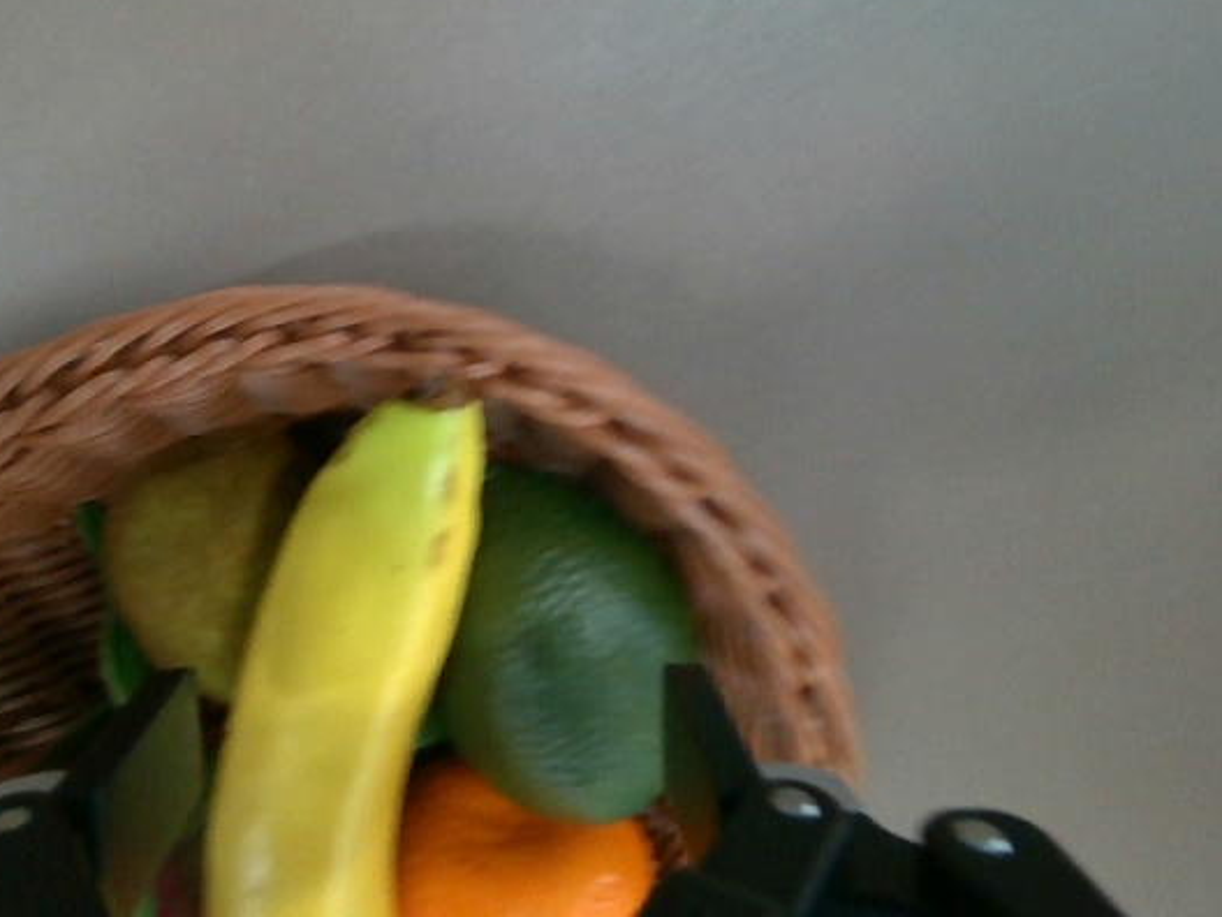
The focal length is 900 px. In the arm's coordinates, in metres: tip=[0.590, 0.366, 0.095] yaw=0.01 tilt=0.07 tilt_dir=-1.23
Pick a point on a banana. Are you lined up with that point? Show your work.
Banana: at (362, 598)
Where the gripper would land: (432, 662)
Offset right in the image ≈ -0.013 m
Offset up in the image ≈ 0.016 m
Image right, in the arm's axes = (cos(yaw), sin(yaw)) = (cos(0.01), sin(0.01)) = (1.000, 0.010)
Image up, in the arm's axes = (-sin(yaw), cos(yaw)) = (-0.010, 1.000)
Move = offset right × image right + offset up × image up = -0.013 × (1.000, 0.010) + 0.016 × (-0.010, 1.000) = (-0.013, 0.016) m
Goal = tip + move = (0.590, 0.366) + (-0.013, 0.016) = (0.577, 0.382) m
Length of the move = √((-0.013)² + 0.016²) = 0.021 m
Lined up (within 0.02 m)? 0.021 ≥ 0.02, so no
